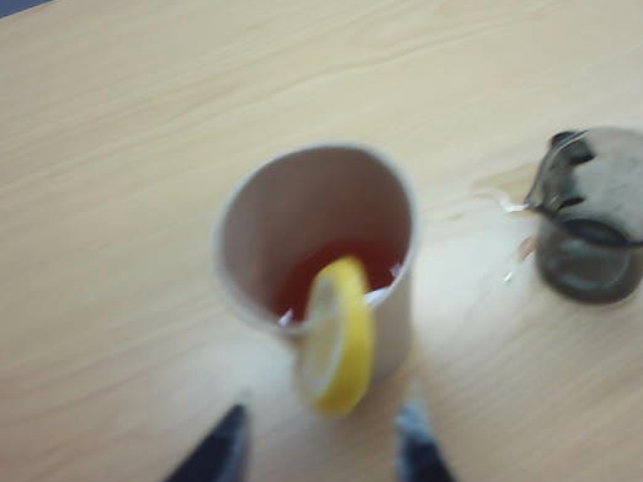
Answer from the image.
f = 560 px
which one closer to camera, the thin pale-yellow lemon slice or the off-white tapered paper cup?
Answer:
The thin pale-yellow lemon slice.
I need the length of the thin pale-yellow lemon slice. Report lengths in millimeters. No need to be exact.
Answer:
Approximately 45 mm.
